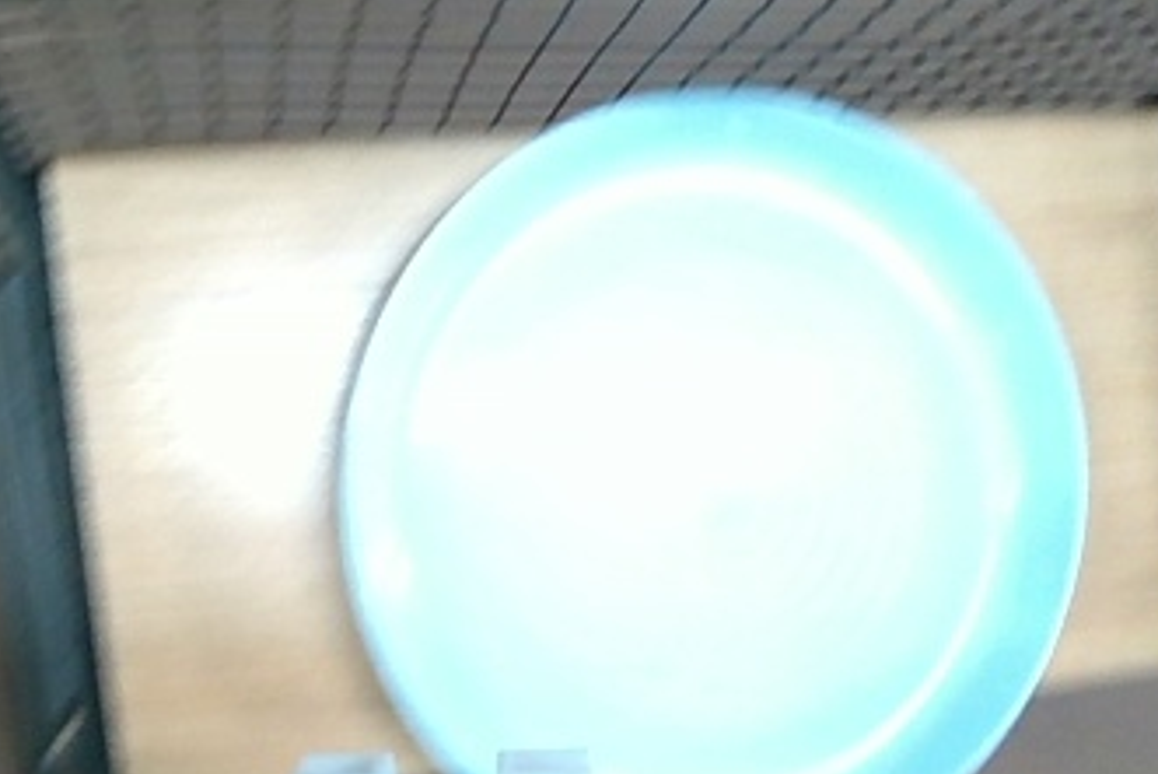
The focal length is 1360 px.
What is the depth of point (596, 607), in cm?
32.8
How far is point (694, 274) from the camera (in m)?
0.33
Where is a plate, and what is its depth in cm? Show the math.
Position in the image: (715, 436)
Edges: (391, 297), (1044, 664)
Apparent span = sqrt((1044 - 391)^2 + (664 - 297)^2) = 749 px
Real span: about 18.4 cm
Depth = focal length * real span / apparent span = 1360 * 18.4 / 749 = 33.4 cm
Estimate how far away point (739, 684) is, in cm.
33.8
